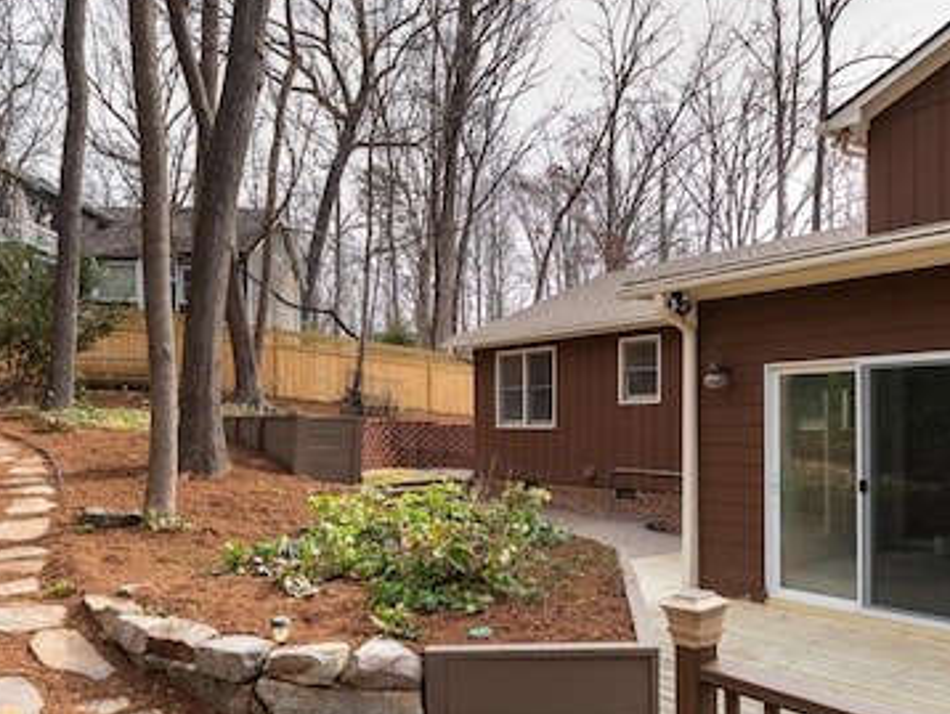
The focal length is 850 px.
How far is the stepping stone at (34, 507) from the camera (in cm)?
575.0
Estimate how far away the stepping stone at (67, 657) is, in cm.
356.2
